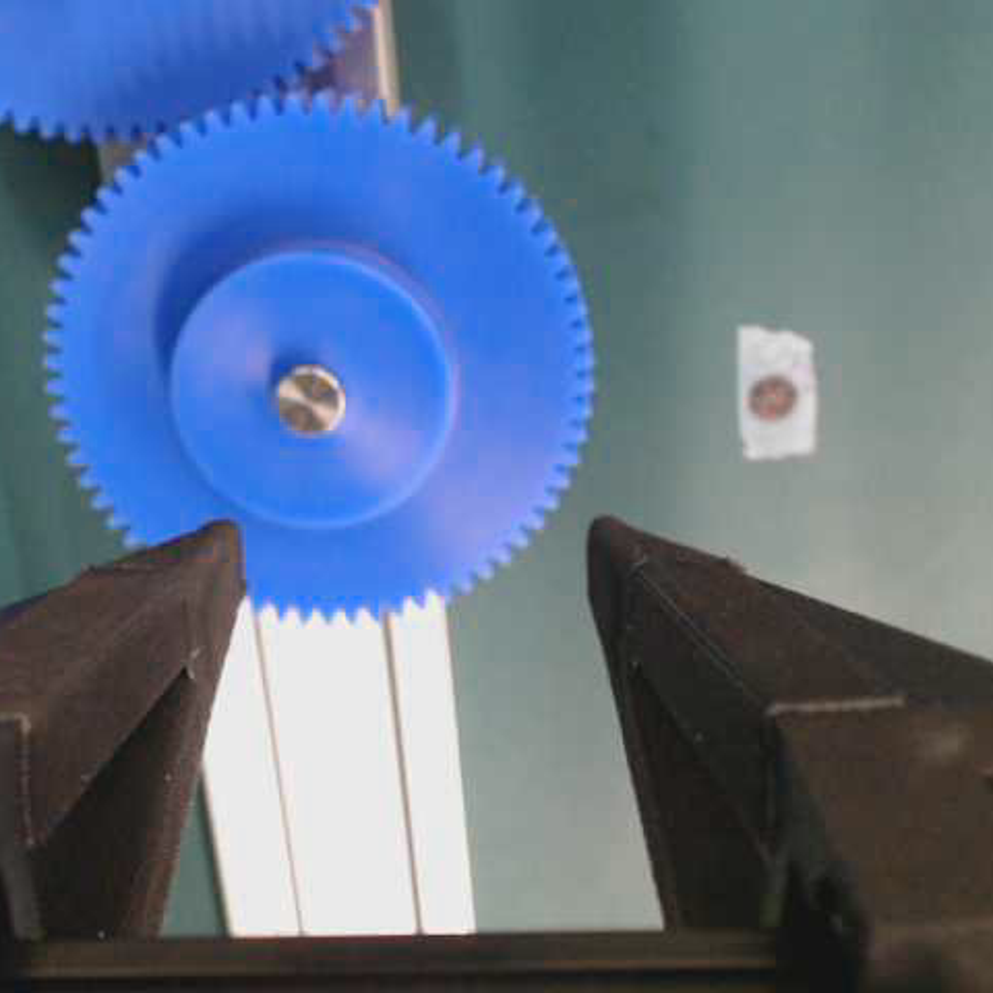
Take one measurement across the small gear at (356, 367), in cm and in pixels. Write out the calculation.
Actual span ~ 10.1 cm
Opposite edges: (76, 232), (570, 471)
Span in pixels = sqrt((570 - 76)**2 + (471 - 232)**2) = 549 px
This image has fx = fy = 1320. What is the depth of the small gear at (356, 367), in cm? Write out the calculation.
Depth = focal length * actual span / span in pixels = 1320 * 10.1 / 549 = 24.3 cm
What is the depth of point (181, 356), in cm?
23.7
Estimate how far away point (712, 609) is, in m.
0.118
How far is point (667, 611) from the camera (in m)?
0.119
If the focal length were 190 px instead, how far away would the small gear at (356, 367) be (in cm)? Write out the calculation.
Depth = focal length * actual span / span in pixels = 190 * 10.1 / 549 = 3.5 cm
